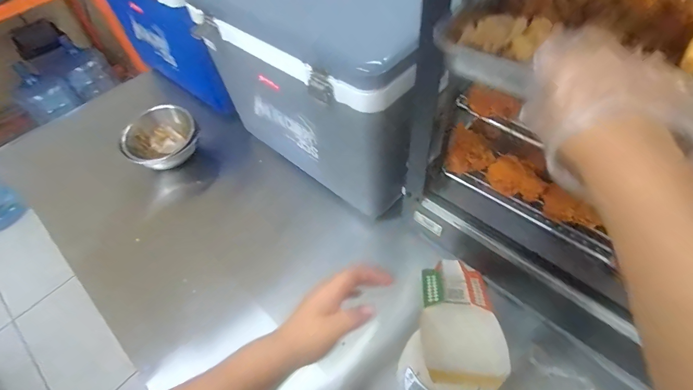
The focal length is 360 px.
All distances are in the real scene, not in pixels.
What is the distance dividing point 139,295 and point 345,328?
1229 mm

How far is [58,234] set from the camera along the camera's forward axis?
1187 millimetres

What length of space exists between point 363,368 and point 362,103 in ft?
2.351

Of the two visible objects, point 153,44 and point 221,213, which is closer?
point 153,44

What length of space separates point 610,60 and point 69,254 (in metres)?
1.544

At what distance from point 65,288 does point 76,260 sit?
0.649m

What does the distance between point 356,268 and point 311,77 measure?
32.7 centimetres

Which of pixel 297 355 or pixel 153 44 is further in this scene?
pixel 153 44

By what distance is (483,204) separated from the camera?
69.4 centimetres

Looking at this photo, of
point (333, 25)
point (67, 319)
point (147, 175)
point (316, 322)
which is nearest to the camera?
point (316, 322)

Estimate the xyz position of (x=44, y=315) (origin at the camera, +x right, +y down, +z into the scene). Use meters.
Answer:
(-1.424, 0.566, 1.691)

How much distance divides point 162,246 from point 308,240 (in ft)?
1.748

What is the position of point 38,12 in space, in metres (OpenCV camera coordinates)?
(-1.811, -1.070, 2.107)

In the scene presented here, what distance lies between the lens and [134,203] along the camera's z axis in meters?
1.236

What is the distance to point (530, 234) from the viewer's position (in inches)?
25.05

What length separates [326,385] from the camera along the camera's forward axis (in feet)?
3.024

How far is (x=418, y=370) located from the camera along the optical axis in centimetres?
56.6

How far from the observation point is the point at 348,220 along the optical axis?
3.818 ft

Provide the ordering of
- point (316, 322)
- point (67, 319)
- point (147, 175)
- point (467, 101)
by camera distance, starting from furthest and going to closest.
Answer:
point (67, 319) → point (147, 175) → point (467, 101) → point (316, 322)

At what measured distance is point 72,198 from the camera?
118.5cm

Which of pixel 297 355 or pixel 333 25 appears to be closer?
pixel 297 355

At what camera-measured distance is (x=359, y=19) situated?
2.963 ft

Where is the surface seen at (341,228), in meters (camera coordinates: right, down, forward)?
(-0.018, 0.108, 1.174)
